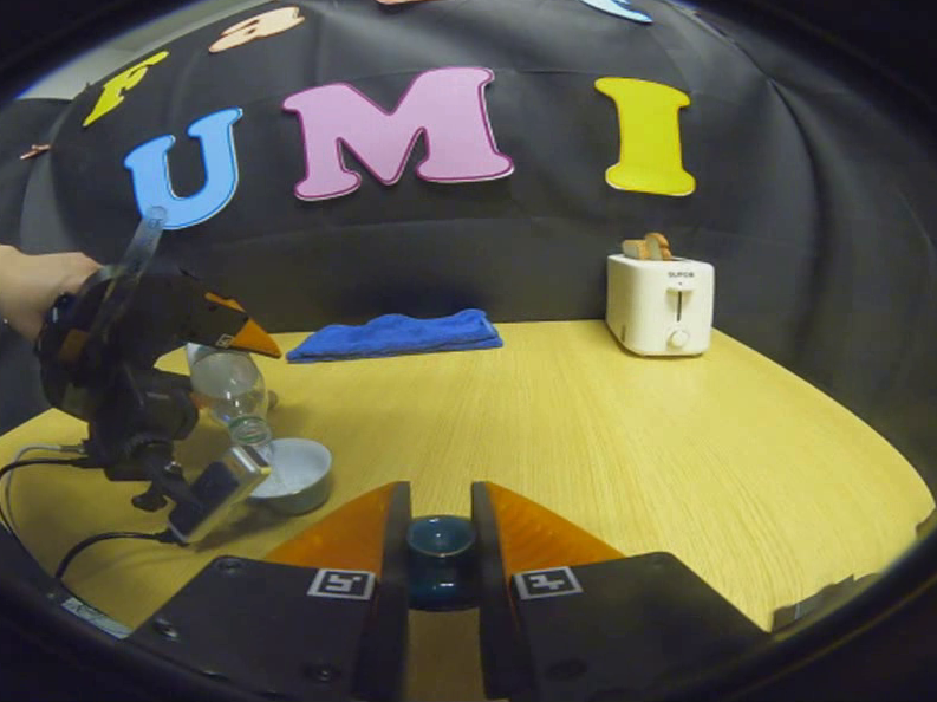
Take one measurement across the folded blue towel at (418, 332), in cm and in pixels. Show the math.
Actual size ≈ 36.1 cm
Edges: (301, 342), (495, 327)
Size in pixels = sqrt((495 - 301)^2 + (342 - 327)^2) = 195 px
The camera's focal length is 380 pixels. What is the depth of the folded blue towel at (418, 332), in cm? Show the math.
Distance from the camera = focal length * actual size / size in pixels = 380 * 36.1 / 195 = 70.3 cm
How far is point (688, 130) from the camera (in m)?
0.462
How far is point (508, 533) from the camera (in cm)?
9.8
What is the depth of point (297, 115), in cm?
54.4
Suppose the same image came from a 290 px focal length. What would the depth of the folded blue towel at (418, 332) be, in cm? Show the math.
Distance from the camera = focal length * actual size / size in pixels = 290 * 36.1 / 195 = 53.7 cm
